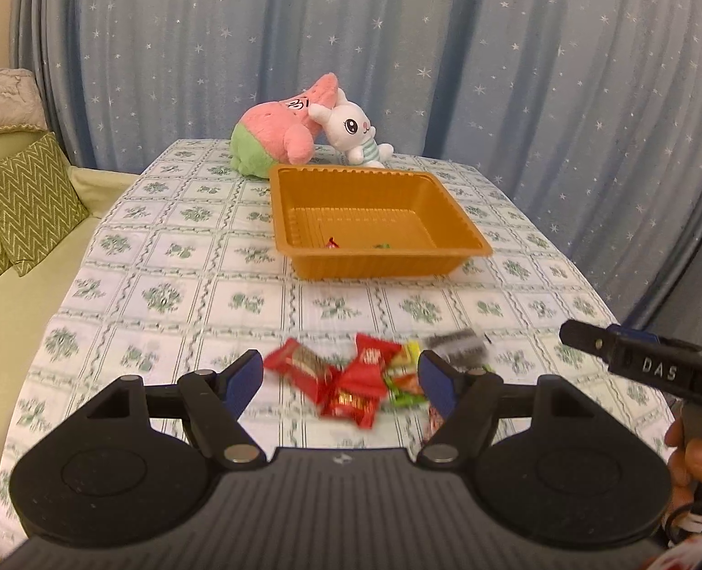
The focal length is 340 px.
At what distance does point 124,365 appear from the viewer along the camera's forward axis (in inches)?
10.63

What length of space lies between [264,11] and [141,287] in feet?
2.729

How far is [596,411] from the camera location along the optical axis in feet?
0.218

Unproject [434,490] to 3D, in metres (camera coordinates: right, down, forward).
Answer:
(0.015, 0.037, 0.051)

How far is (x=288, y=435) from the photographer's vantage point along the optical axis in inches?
10.35

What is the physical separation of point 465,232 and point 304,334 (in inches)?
10.47

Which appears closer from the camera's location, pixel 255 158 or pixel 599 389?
pixel 599 389

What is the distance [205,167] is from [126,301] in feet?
1.228

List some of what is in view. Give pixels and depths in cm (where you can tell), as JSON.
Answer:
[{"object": "white bunny plush", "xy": [353, 131], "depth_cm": 58.1}, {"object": "green candy", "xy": [381, 246]}, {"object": "patterned cloth", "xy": [169, 268], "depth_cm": 38.2}, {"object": "red candy", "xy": [333, 244]}]

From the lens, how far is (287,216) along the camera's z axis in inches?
18.13

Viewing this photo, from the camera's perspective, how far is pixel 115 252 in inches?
14.82

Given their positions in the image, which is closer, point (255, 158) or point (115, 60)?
point (255, 158)

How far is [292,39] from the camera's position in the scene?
75.1cm

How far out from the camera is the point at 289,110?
0.552 meters

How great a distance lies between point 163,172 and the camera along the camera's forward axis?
564 millimetres

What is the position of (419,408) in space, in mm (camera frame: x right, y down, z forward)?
(65, 116, 302)

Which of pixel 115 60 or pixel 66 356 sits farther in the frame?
pixel 115 60

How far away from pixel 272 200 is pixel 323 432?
28.1 cm
